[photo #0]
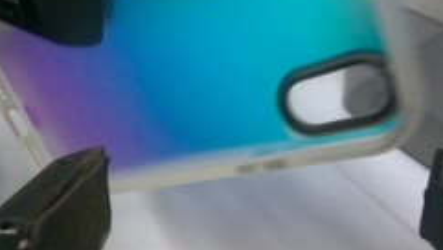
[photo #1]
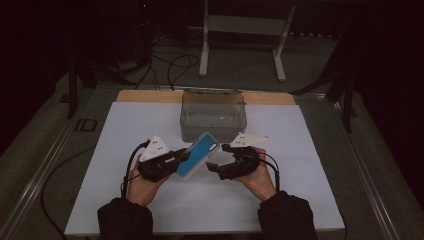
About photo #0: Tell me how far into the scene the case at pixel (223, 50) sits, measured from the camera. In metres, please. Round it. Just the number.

0.12

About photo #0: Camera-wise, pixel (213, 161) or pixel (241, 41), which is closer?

pixel (241, 41)

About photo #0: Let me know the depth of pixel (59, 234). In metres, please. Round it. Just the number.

0.07

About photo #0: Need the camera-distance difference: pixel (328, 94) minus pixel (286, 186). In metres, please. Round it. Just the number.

0.05

